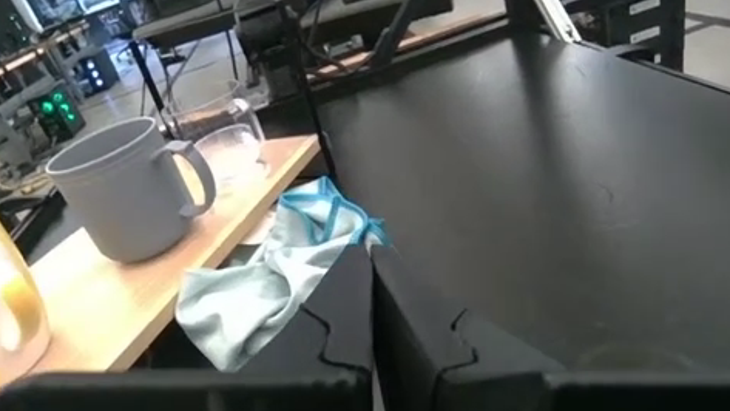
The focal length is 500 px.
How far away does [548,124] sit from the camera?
18.89 inches

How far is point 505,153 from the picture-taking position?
457mm

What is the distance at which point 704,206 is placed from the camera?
0.333m

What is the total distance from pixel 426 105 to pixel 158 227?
0.351 m

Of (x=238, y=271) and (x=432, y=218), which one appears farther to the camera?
(x=432, y=218)

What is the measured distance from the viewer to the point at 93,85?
5046mm

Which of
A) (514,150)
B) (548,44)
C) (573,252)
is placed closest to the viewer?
(573,252)

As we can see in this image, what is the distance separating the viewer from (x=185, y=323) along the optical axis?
32.3 centimetres

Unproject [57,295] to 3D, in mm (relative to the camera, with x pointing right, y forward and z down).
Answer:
(-240, 373, 71)

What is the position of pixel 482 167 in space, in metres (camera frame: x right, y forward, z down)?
(0.102, 0.447, -0.034)

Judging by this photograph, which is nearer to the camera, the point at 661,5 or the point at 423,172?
the point at 423,172

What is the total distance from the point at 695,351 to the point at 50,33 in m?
5.718

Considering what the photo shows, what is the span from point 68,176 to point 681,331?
0.382 metres

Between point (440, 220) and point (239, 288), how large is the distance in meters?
0.162

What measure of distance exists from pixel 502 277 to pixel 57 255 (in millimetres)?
382

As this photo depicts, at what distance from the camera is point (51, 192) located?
2.245 ft

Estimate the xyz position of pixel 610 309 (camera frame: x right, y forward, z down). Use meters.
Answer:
(0.132, 0.285, 0.056)

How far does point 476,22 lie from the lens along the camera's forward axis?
2.625ft

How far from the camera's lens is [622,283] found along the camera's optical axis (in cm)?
29.8

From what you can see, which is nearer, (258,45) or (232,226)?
(232,226)

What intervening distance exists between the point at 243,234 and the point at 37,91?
5233 millimetres

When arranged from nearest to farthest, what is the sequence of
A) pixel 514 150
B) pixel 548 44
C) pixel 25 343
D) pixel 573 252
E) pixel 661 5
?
pixel 25 343 < pixel 573 252 < pixel 514 150 < pixel 548 44 < pixel 661 5

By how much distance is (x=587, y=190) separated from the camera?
37.9cm
